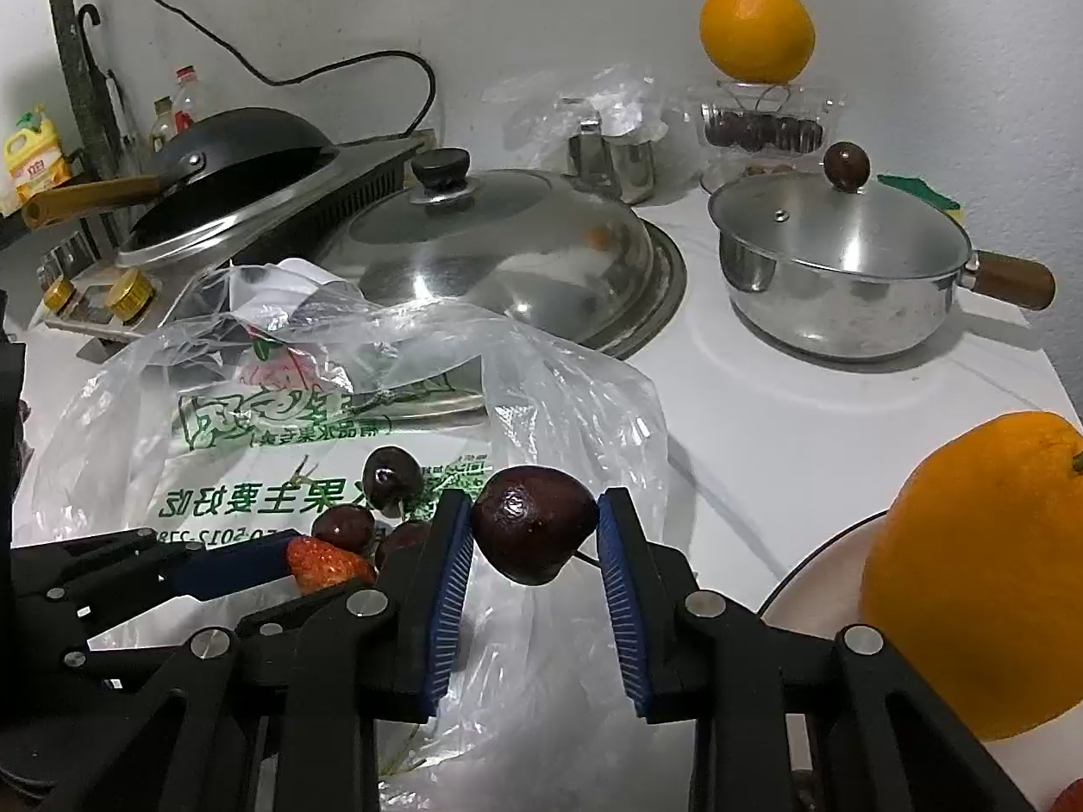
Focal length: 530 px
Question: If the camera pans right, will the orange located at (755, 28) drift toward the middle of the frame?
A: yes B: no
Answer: A

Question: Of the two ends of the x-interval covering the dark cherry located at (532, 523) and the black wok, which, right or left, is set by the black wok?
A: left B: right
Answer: A

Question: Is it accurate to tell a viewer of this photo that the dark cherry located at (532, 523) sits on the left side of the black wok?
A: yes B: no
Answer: B

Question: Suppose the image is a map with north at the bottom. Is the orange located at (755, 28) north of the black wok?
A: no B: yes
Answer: A

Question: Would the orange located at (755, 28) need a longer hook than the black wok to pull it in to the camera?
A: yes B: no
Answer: B

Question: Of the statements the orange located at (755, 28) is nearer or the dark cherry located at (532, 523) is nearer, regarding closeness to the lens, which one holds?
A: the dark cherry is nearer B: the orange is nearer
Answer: A

